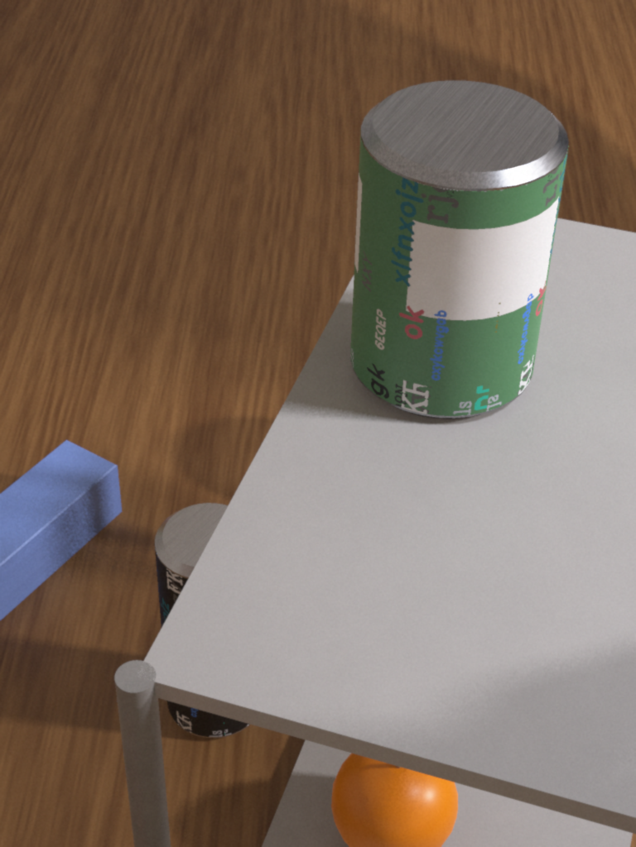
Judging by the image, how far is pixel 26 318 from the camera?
1045 mm

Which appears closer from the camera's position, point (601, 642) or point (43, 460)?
point (601, 642)

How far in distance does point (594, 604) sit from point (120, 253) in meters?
0.715

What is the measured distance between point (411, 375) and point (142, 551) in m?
0.381

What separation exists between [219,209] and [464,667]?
77.0 cm

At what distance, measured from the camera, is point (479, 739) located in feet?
1.408

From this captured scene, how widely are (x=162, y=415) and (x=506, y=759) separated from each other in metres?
0.575

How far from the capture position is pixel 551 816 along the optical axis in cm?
72.0

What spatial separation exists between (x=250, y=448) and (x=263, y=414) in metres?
0.036

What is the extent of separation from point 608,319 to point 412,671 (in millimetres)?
213

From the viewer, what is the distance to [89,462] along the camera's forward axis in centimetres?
86.5

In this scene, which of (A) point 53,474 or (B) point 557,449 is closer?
(B) point 557,449

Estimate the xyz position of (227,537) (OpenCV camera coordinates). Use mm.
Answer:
(-32, 40, 492)

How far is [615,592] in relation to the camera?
47.6 cm

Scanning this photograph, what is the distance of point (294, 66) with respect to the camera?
136.3 cm

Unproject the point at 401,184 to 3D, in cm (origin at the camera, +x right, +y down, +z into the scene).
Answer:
(2.9, -8.2, 47.9)

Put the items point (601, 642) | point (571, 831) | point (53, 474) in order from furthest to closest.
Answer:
point (53, 474), point (571, 831), point (601, 642)

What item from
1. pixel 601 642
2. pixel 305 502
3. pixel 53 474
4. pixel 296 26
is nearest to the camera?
pixel 601 642

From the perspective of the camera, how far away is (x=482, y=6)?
147.6cm

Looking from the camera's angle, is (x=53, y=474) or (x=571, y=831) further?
(x=53, y=474)

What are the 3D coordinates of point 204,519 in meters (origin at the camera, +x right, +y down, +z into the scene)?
(-0.057, 0.048, 0.699)

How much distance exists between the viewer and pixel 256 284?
1.084m

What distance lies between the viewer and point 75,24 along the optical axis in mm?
1422
